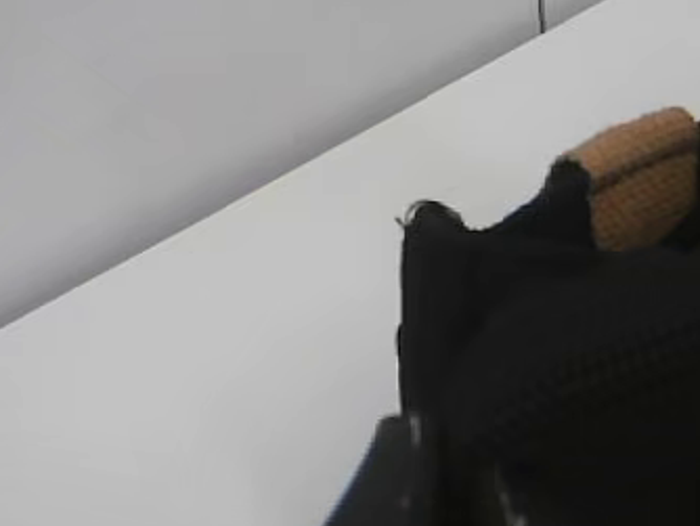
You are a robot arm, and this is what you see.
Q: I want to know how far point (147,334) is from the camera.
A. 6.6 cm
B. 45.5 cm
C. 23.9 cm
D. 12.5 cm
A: B
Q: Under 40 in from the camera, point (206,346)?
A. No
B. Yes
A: B
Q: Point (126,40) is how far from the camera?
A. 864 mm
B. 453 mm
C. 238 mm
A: B
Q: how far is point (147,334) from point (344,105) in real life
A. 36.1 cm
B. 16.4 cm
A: B
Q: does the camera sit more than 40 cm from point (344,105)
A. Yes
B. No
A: A
